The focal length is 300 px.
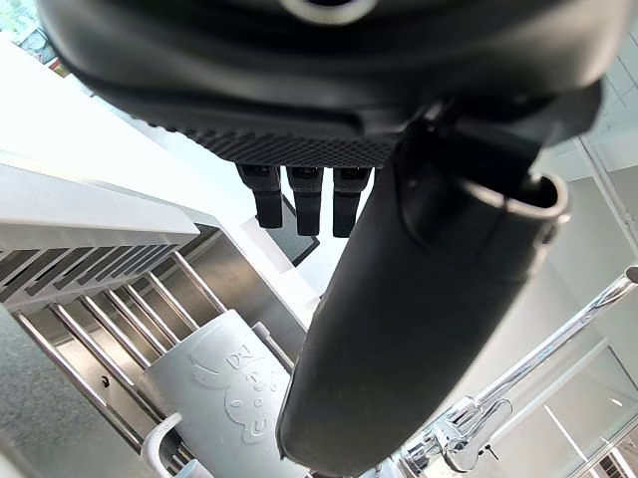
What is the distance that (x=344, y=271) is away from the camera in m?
0.066

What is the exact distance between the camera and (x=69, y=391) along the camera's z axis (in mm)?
101

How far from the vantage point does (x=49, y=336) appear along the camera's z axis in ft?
0.671

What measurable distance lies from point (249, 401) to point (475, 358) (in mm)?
177

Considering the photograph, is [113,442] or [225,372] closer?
[113,442]

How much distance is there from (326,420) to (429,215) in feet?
0.259

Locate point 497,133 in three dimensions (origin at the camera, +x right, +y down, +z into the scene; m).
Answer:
(0.025, -0.018, 0.045)

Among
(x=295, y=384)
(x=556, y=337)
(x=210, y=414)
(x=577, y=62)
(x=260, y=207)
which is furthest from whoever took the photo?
(x=556, y=337)

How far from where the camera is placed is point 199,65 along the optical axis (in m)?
0.041

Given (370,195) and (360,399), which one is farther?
(360,399)

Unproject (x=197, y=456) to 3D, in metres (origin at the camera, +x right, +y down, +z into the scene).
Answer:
(-0.082, 0.124, 0.180)

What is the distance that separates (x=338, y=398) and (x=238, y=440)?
0.135 meters

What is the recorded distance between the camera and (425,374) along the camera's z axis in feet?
0.216

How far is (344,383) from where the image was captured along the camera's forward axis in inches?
3.25

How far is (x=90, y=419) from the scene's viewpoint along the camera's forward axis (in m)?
0.101

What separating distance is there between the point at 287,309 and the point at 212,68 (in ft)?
1.374

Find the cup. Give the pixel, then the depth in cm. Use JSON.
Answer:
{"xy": [224, 389], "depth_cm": 19.4}

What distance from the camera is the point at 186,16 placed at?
0.123ft
